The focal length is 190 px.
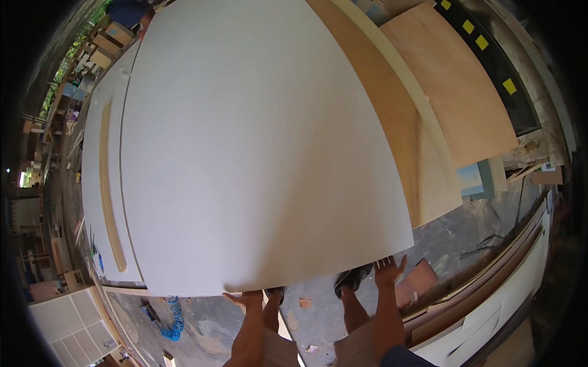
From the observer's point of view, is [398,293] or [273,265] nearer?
[273,265]

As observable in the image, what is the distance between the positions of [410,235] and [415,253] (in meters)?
0.438

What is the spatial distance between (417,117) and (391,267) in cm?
55.3

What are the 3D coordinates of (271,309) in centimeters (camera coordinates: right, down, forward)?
(-10.6, 51.1, 71.9)

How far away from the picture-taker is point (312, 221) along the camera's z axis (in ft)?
2.158

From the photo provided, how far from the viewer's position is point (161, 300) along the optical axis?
0.997 m

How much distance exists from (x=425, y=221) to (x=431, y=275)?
1.819ft

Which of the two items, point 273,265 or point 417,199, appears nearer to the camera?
point 417,199

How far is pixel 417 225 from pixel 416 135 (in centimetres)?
31.7

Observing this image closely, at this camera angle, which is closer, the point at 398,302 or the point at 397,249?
the point at 397,249

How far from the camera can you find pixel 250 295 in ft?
1.975

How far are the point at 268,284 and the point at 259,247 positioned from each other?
0.477ft

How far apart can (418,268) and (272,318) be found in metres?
0.800

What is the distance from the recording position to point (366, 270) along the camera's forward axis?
2.731 ft

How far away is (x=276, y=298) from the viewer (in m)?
0.801

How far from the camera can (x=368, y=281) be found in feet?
2.793

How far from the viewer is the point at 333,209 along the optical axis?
618 millimetres

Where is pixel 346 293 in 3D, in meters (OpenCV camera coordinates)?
(0.231, 0.447, 0.748)

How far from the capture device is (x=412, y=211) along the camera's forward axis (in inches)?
21.79

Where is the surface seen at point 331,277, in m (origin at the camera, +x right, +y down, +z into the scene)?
(0.183, 0.424, 0.882)

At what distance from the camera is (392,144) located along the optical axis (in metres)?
0.567
